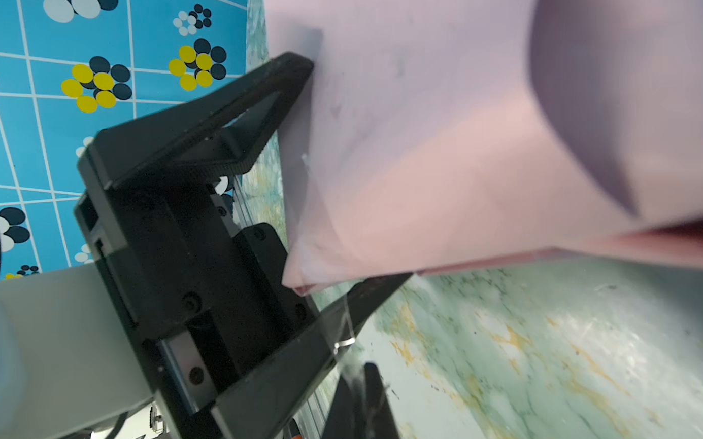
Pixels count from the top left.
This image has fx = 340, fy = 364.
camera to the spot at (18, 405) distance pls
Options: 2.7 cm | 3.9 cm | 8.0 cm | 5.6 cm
8.0 cm
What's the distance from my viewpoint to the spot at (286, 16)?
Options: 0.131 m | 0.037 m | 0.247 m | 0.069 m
0.131 m
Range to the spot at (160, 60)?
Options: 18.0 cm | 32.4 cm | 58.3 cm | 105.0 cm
58.3 cm
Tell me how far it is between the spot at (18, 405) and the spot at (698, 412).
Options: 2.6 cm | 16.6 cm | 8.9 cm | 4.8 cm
16.6 cm
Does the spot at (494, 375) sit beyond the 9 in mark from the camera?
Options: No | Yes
No
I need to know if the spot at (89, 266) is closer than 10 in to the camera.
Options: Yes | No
Yes
